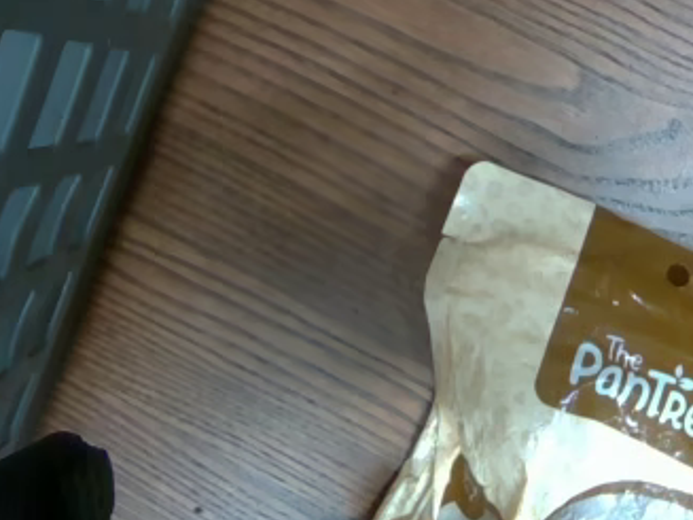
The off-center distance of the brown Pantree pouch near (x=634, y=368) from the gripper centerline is 0.064m to the right.
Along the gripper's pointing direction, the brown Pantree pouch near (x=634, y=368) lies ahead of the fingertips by 0.099m.
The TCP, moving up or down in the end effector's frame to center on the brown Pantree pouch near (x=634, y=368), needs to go 0.058m down.
